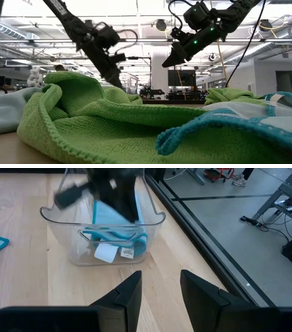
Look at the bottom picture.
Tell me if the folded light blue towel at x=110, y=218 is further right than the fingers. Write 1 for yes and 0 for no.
0

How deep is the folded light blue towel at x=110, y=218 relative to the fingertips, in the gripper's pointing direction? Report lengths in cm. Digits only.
23.1

